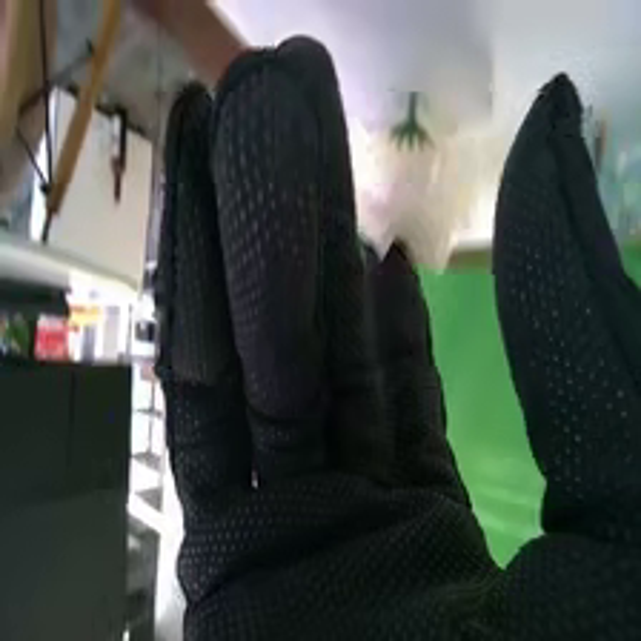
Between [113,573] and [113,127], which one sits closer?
[113,573]

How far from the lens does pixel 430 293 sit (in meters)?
1.168

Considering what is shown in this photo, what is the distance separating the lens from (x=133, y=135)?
6.644ft

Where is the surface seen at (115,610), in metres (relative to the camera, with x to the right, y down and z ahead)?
(-0.443, 0.351, 0.682)

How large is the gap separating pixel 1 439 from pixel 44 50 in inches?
15.60

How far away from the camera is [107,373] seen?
679 millimetres

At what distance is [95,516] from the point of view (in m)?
0.651

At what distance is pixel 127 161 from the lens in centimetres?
200.1

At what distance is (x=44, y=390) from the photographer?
0.593 m

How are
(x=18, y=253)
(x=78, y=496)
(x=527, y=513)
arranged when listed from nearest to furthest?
1. (x=18, y=253)
2. (x=78, y=496)
3. (x=527, y=513)

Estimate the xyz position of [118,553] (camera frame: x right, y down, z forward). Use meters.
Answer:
(-0.439, 0.283, 0.686)

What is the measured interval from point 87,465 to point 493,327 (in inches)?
43.93

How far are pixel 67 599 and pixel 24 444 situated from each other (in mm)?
186

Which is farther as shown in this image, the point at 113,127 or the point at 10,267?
the point at 113,127

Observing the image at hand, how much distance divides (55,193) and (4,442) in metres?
0.319

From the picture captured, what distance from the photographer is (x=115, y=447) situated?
68.5cm

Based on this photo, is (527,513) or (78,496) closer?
(78,496)

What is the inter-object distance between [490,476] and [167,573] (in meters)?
3.314

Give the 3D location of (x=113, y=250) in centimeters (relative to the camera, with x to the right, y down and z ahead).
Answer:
(-127.0, -23.1, 193.5)

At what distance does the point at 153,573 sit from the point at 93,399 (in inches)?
138.79

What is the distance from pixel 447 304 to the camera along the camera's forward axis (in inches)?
44.57

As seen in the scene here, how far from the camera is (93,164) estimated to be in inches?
72.98

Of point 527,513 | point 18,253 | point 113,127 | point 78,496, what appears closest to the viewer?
point 18,253
